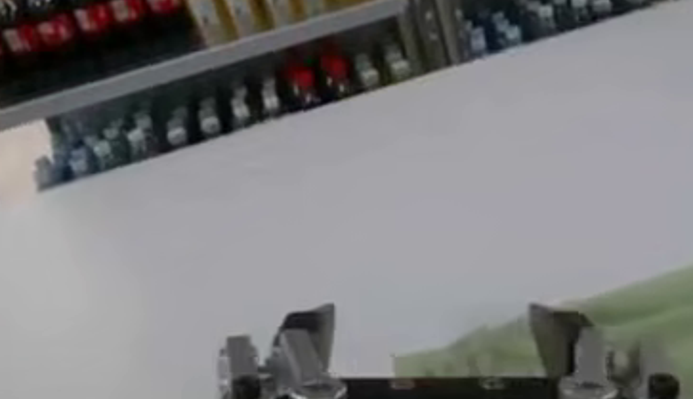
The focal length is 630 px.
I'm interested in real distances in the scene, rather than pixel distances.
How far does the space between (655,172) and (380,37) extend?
1193 mm

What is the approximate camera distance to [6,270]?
20.58 inches

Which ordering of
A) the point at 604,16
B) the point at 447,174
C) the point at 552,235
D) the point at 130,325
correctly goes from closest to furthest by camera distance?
the point at 552,235 < the point at 130,325 < the point at 447,174 < the point at 604,16

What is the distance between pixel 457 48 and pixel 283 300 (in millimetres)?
974

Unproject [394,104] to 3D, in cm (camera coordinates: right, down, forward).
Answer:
(4.6, -9.1, 59.5)

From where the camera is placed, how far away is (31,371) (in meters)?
0.40

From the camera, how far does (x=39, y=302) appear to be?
18.37 inches

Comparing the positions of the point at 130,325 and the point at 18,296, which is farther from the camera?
the point at 18,296

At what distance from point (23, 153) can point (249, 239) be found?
166.6 centimetres

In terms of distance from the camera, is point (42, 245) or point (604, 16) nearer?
point (42, 245)

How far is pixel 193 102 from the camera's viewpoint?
5.027 ft

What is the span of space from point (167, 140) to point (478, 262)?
3.848 ft

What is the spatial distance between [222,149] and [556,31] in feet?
3.44

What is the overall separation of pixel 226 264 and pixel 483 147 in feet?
0.68

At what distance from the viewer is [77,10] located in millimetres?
1231

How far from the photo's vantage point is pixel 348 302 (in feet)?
1.22

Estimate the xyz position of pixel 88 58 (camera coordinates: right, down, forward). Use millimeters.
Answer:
(-514, -284, 1290)

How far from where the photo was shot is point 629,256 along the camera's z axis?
1.080 feet

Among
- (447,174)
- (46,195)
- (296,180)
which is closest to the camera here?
(447,174)

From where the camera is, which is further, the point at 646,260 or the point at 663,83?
the point at 663,83

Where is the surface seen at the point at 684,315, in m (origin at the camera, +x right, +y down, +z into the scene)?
(0.149, 0.051, 0.269)

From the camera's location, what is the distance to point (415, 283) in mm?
367

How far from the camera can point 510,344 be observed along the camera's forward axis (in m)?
0.29
